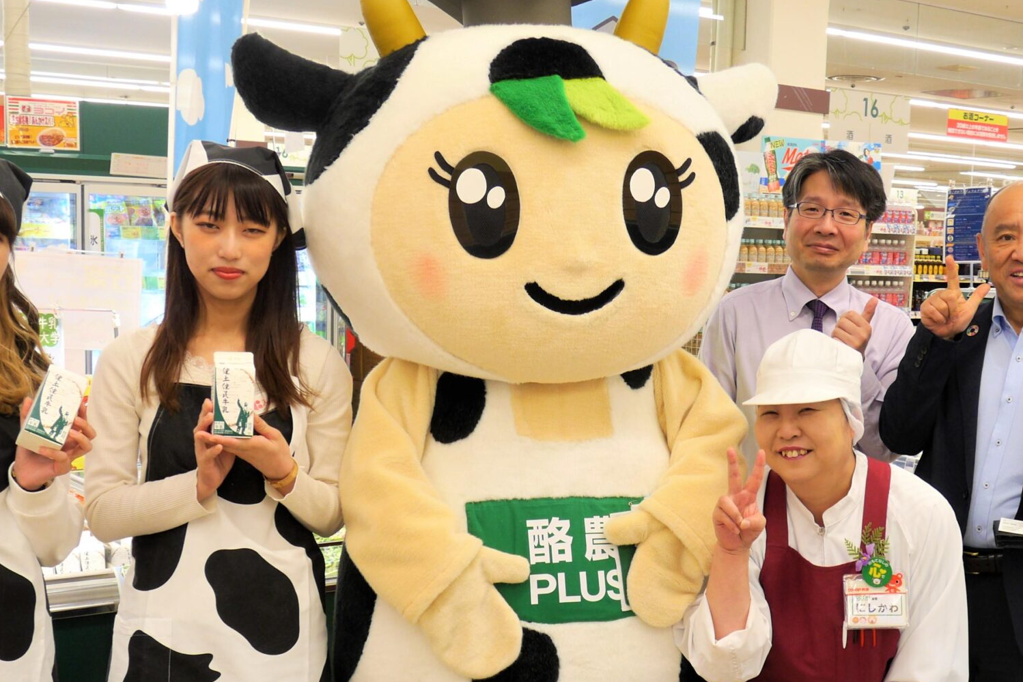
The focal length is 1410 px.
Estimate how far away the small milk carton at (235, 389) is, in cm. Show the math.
Endpoints: (235, 351), (231, 436)
Real span ≈ 13.9 cm
Span in the image = sqrt((235 - 231)^2 + (436 - 351)^2) = 85 px
Depth = focal length * real span / span in the image = 1410 * 13.9 / 85 = 230.6 cm
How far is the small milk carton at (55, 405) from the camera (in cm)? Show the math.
Endpoints: (68, 370), (33, 451)
Real span ≈ 14.8 cm
Span in the image = sqrt((68 - 33)^2 + (451 - 370)^2) = 88 px
Depth = focal length * real span / span in the image = 1410 * 14.8 / 88 = 237.1 cm
